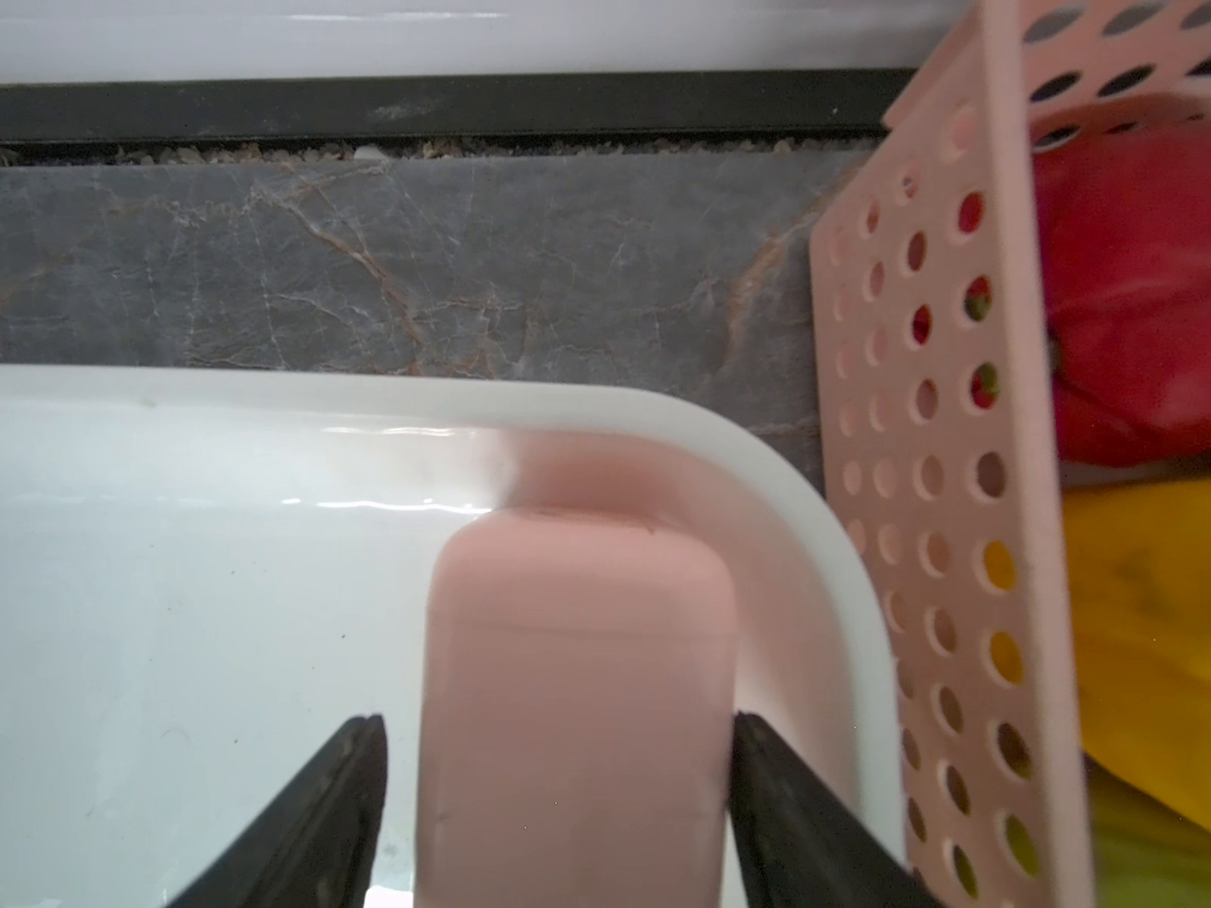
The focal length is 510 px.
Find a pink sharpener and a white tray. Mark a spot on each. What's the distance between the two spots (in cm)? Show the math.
Pink sharpener: at (573, 693), depth ≈ 8.0 cm
White tray: at (237, 386), depth ≈ 9.4 cm
Gap across the image ≈ 7.8 cm
Depth gap = 9.4 - 8.0 = 1.4 cm
Total distance = √(gap across the image² + depth gap²) = √(7.8² + 1.4²) = 7.9 cm
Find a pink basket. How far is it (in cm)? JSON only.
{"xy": [942, 487], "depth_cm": 10.4}
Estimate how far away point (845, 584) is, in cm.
8.8
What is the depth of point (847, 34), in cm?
17.2
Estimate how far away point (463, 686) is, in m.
0.08
